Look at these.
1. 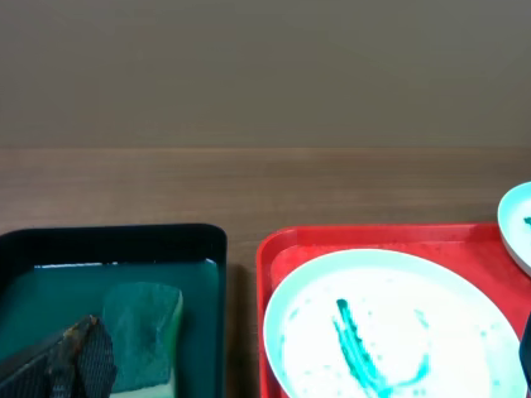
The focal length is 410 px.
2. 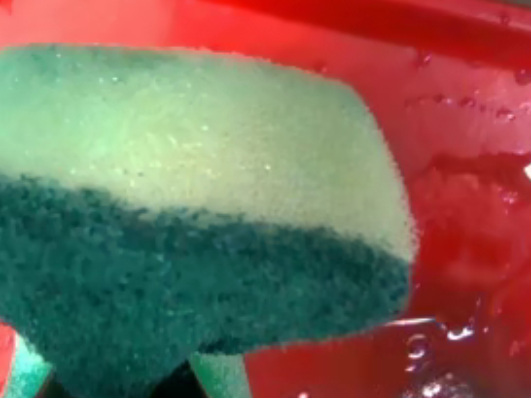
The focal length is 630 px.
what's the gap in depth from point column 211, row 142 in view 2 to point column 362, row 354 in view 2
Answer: My estimate is 12.5 centimetres.
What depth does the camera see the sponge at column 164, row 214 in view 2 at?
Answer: Looks like 6.1 centimetres.
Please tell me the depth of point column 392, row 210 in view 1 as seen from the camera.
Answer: It's about 47.1 centimetres away.
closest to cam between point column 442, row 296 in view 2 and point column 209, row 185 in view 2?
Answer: I'd say point column 209, row 185 in view 2.
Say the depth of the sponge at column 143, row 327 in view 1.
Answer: Around 28.5 centimetres.
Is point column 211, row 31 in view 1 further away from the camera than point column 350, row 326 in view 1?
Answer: Yes
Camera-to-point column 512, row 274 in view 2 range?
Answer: Depth: 19.2 centimetres.
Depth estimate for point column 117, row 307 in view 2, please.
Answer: Its depth is about 6.4 centimetres.
